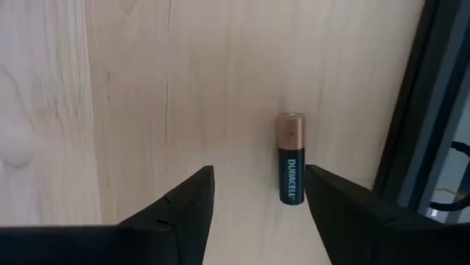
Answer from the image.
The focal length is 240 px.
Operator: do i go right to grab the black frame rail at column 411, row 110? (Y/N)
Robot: Y
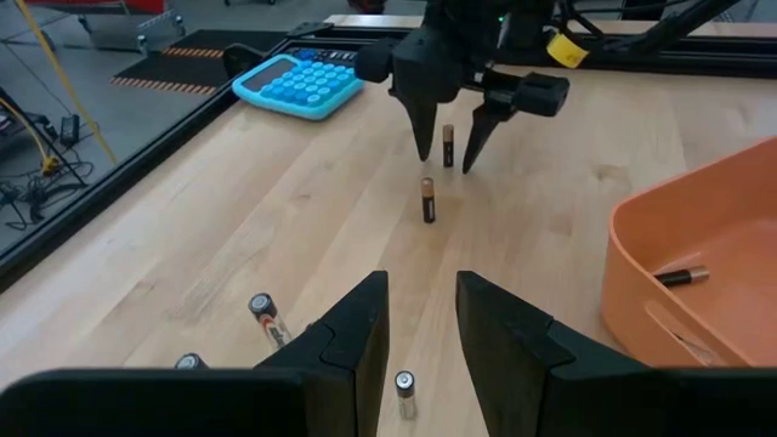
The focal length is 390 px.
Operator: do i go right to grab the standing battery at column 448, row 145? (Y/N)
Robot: Y
